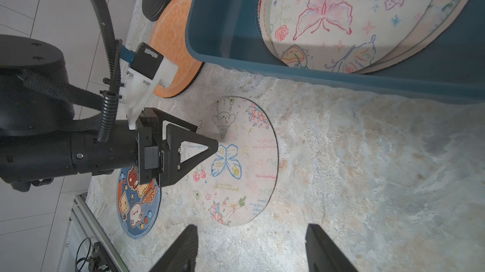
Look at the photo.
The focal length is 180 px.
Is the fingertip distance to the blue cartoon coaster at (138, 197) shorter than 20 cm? Nope
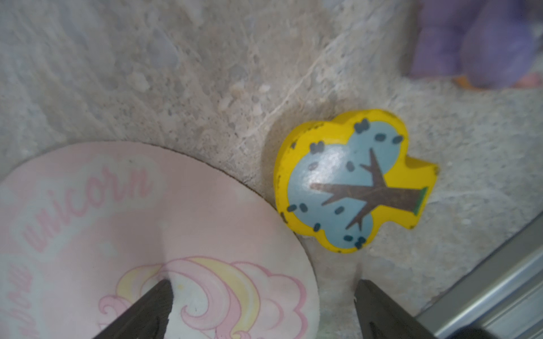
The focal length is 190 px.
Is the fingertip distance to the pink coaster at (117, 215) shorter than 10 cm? Yep
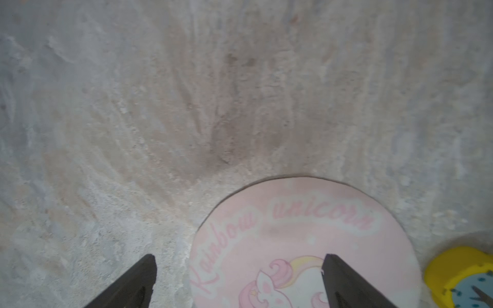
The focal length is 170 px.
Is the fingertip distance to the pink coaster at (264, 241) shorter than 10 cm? Yep
